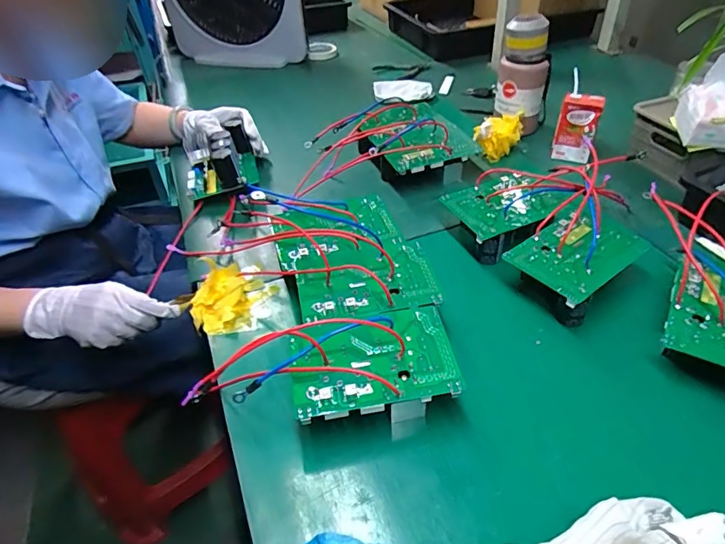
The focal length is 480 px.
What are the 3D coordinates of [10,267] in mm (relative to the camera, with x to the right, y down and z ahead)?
(-526, -7, 739)

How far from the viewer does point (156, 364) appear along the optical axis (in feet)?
2.486

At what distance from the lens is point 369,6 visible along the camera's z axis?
170.4 centimetres

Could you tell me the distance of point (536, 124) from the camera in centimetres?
94.9

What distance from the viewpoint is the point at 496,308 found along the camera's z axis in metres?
0.582

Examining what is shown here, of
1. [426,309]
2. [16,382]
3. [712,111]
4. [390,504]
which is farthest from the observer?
[16,382]

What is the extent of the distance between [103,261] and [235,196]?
9.81 inches

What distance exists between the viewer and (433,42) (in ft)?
4.351

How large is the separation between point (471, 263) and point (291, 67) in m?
1.033

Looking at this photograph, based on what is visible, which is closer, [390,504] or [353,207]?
[390,504]

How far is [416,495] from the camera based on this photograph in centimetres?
41.7

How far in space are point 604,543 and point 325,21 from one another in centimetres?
169.3

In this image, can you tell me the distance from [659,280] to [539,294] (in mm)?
147

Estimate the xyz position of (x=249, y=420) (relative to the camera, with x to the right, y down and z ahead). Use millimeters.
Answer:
(-114, 150, 488)

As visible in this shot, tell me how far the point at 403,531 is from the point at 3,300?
0.584m

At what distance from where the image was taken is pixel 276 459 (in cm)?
45.4

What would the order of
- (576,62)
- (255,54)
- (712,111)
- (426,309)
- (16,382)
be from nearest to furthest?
(426,309) → (712,111) → (16,382) → (576,62) → (255,54)

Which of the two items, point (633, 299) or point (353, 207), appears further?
point (353, 207)

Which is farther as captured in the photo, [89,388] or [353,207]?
[89,388]

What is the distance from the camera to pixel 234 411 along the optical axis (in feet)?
1.626

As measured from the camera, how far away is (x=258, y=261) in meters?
0.689

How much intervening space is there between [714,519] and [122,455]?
1.092 m

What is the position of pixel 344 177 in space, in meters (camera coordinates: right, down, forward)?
(-0.030, -0.162, 0.815)
